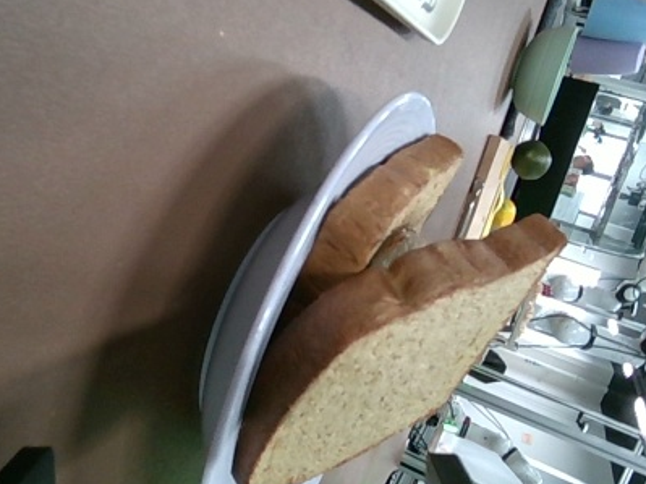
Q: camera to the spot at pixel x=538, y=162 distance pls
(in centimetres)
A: 108.0 cm
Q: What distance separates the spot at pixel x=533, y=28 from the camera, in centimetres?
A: 90.6 cm
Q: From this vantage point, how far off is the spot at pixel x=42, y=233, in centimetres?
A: 12.8 cm
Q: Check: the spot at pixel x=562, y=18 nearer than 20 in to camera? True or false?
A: False
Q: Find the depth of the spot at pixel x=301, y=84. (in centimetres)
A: 22.6 cm
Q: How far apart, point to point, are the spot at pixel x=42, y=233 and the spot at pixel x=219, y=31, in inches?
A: 2.8 in
